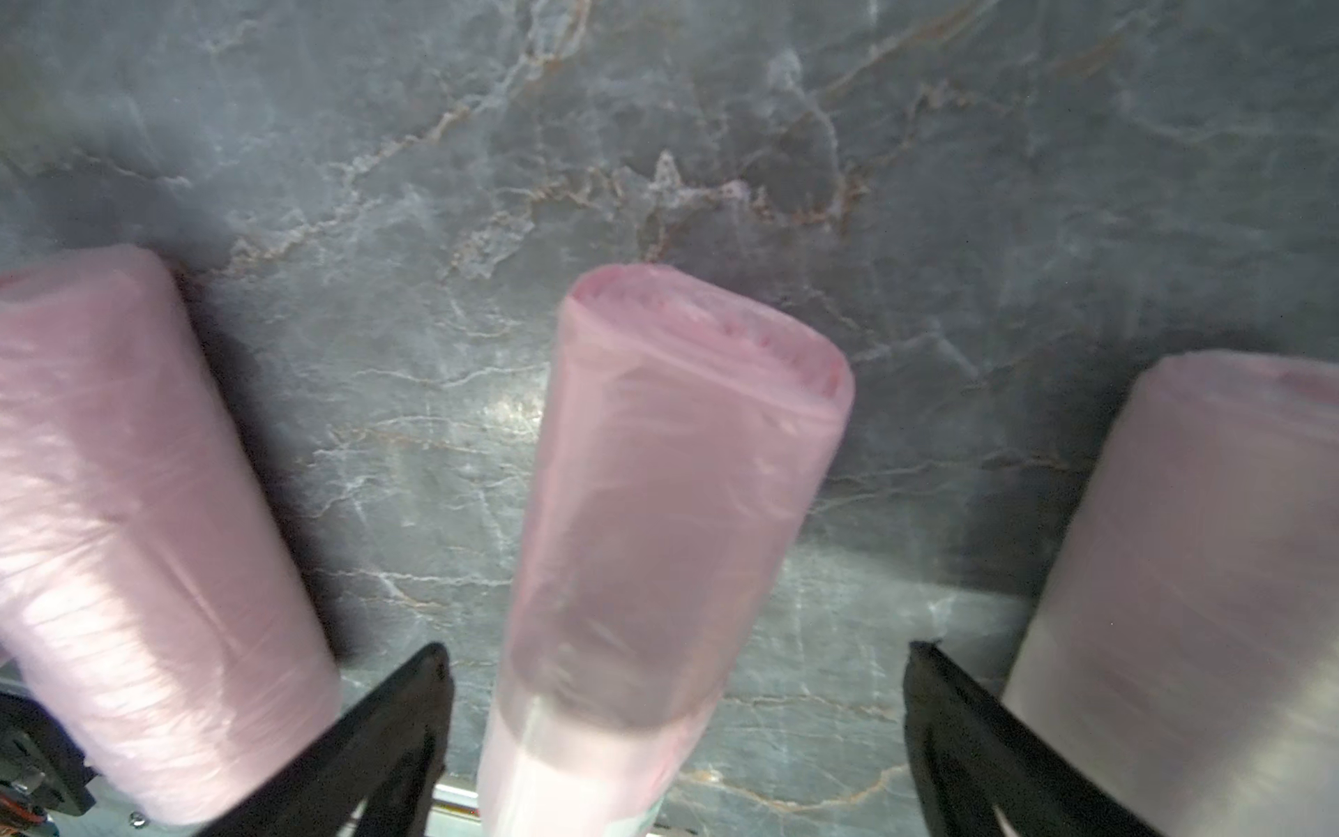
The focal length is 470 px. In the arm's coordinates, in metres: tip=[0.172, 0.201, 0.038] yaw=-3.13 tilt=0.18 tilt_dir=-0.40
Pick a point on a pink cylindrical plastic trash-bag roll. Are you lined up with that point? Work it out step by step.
Pink cylindrical plastic trash-bag roll: at (164, 640)
Going straight down, the gripper lands at: (674, 675)
Offset right in the picture ≈ -0.116 m
Offset up in the picture ≈ -0.005 m, ignoring height (the point only appears above the landing spot because of the viewpoint)
Picture right, in the arm's axes = (cos(yaw), sin(yaw)) = (cos(-3.13), sin(-3.13)) = (-1.000, -0.012)
Picture up, in the arm's axes = (-sin(yaw), cos(yaw)) = (0.012, -1.000)
Move = offset right · picture right + offset up · picture up = -0.116 · (-1.000, -0.012) + (-0.005) · (0.012, -1.000) = (0.116, 0.006) m
Target = tip + move = (0.172, 0.201) + (0.116, 0.006) = (0.288, 0.207) m
Length of the move = √(0.116² + 0.006²) = 0.116 m
Lined up (within 0.02 m)? 0.116 ≥ 0.02, so no
